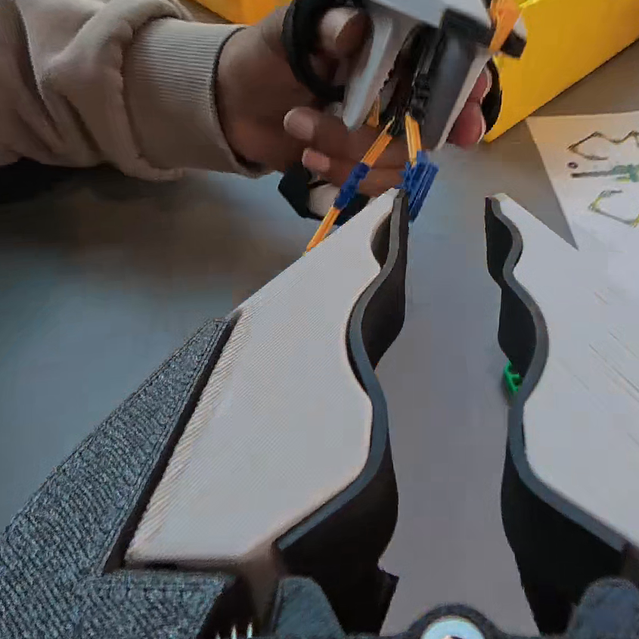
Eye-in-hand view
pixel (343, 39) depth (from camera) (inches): 7.9
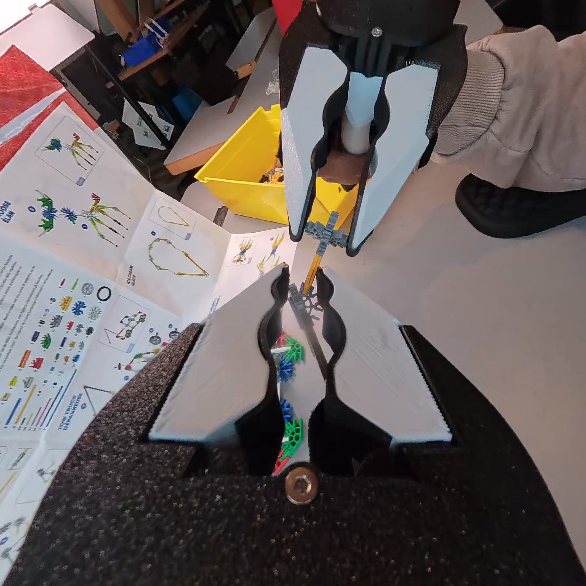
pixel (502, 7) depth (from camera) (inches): 25.6
